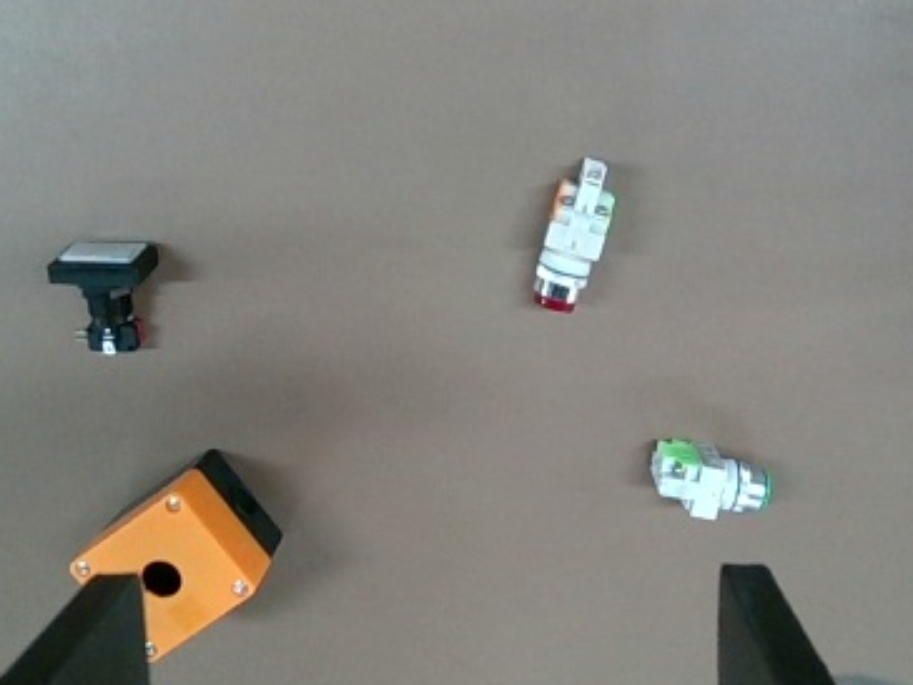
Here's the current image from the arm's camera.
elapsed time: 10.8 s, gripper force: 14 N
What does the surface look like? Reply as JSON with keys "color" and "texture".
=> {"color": "greyish brown", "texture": "smooth and plain"}
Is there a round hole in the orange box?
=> Yes, the orange box has a round hole in its face.
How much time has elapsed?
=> The elapsed time is 10.8 s.
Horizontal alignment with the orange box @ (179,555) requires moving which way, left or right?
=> left
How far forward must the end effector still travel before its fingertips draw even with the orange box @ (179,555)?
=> It's 0.337 meters.
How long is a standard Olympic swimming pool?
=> A standard Olympic swimming pool is 50 metres long.
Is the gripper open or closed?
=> The gripper is open, with its two fingers wide apart.
